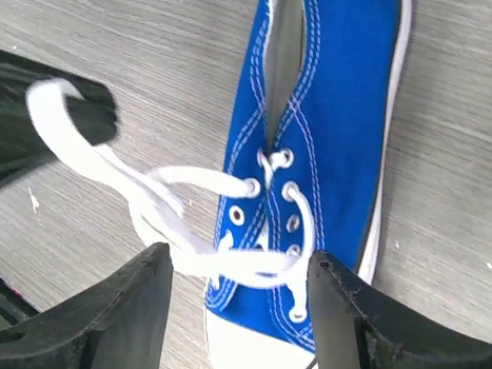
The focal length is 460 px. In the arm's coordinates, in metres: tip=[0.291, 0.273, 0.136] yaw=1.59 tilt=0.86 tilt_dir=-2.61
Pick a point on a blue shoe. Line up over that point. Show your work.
Blue shoe: pixel (314, 211)
Spot straight below the gripper: (330, 214)
Gap right in the image ~ -0.007 m
Gap up in the image ~ 0.002 m
Image right, in the arm's axes = (cos(yaw), sin(yaw)) = (cos(1.59), sin(1.59)) = (-0.019, 1.000)
Image up, in the arm's axes = (-sin(yaw), cos(yaw)) = (-1.000, -0.019)
Move = gap right * image right + gap up * image up = -0.007 * (-0.019, 1.000) + 0.002 * (-1.000, -0.019) = (-0.002, -0.007) m
Goal = tip + move = (0.291, 0.273) + (-0.002, -0.007) = (0.289, 0.266) m
Length of the move = sqrt((-0.002)**2 + (-0.007)**2) = 0.007 m
Lined up already (within 0.02 m)? 0.007 < 0.02, so yes
